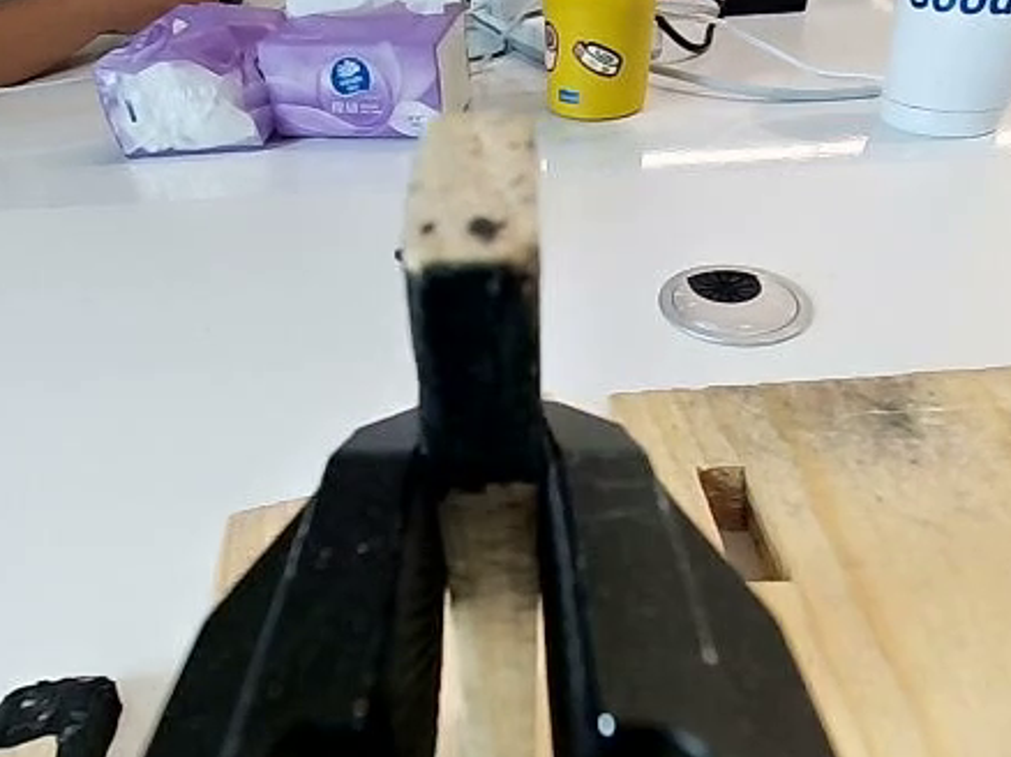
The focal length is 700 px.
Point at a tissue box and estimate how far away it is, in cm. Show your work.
Location: (372, 72)
Edges: (261, 70), (467, 70)
Size in pixels = 467 - 261 = 206 px
Actual size ~ 13.4 cm
Distance = focal length * actual size / size in pixels = 700 * 13.4 / 206 = 45.5 cm
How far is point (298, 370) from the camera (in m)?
0.27
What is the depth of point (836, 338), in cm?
26.3
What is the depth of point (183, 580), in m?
0.19
